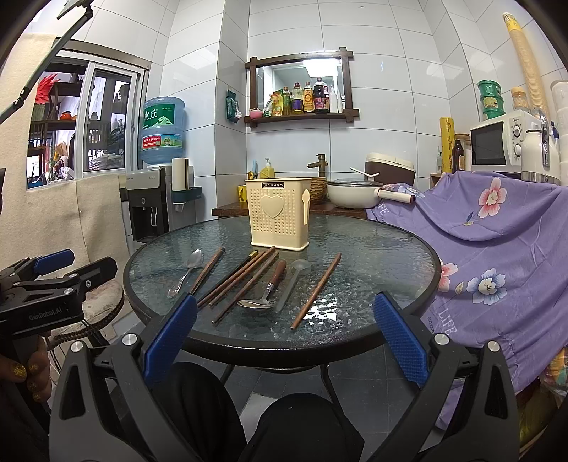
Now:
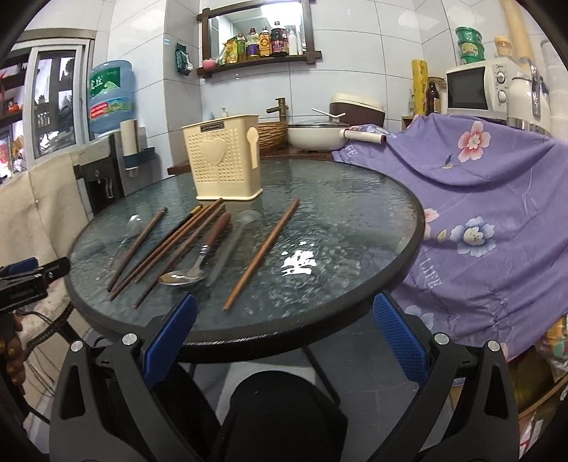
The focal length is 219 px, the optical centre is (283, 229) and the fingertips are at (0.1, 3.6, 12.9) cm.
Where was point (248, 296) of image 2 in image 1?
[307, 322]
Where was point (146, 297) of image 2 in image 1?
[222, 316]
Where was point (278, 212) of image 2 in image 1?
[324, 263]
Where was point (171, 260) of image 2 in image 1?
[242, 291]
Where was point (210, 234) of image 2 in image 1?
[270, 275]
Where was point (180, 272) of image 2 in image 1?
[253, 300]
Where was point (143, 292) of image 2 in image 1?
[220, 313]
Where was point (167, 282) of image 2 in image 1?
[246, 306]
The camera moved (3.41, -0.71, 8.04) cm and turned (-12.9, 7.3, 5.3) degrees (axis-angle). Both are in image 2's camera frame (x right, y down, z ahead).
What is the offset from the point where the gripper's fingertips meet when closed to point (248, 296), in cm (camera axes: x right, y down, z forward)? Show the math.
In image 1: (307, 322)
Lens distortion: too large to triangulate
Depth: about 18.0 cm
Right of the camera: about -3.0 cm
Down from the camera: about 5.8 cm
From the fingertips = (right, down, depth) - fingertips = (-3.0, 5.8, 18.0) - (0.1, 3.6, 12.9) = (-3.1, 2.2, 5.1) cm
Between the fingers? no
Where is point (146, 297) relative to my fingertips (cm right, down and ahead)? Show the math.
In image 1: (222, 316)
Lens distortion: too large to triangulate
Depth: about 17.7 cm
Right of the camera: about -13.6 cm
Down from the camera: about 6.7 cm
From the fingertips = (right, down, depth) - fingertips = (-13.6, 6.7, 17.7) - (0.1, 3.6, 12.9) = (-13.7, 3.1, 4.8) cm
Between the fingers? no
